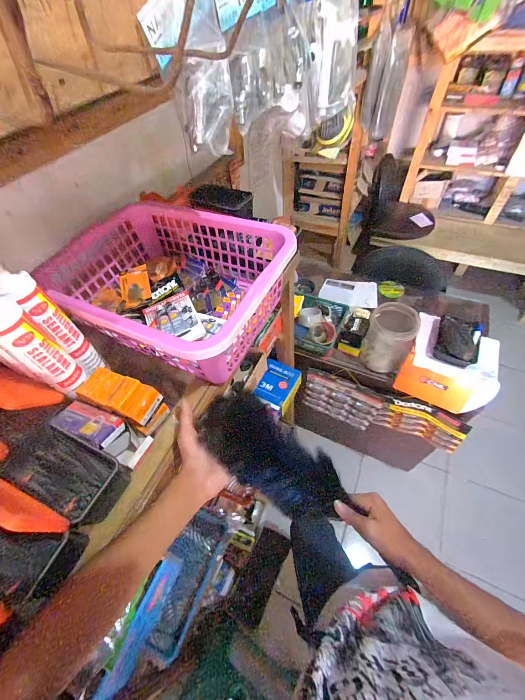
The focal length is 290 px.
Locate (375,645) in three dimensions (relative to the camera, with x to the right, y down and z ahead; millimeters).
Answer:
(120, 314, 305)

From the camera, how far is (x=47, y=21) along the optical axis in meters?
0.23

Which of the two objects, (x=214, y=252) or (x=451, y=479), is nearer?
(x=214, y=252)

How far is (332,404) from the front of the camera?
1282mm

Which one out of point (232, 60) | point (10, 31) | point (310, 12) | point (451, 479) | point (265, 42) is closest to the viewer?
point (10, 31)

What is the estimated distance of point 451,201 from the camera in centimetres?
221.8

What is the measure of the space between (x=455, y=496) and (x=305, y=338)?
50.70 inches

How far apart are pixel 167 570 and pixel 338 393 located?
0.87 meters

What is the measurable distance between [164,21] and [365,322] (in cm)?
85.3

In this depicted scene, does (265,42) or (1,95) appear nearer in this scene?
(1,95)

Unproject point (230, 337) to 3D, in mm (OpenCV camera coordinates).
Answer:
(-46, -18, 409)

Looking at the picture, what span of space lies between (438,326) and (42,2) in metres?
1.03

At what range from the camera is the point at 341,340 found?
104.2 cm

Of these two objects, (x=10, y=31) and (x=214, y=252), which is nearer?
(x=10, y=31)

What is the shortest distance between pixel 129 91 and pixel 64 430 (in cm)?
43.2

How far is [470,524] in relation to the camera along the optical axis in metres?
1.49

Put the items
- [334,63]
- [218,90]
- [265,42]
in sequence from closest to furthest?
[218,90] < [265,42] < [334,63]

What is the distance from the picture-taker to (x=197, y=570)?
78.1 centimetres

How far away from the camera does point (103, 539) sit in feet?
1.23

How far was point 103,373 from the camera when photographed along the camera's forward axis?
17.30 inches

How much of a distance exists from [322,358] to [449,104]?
82.94 inches

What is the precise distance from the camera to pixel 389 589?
1.382ft

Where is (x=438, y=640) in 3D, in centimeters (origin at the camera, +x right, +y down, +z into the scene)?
(20.9, 34.5, 34.2)
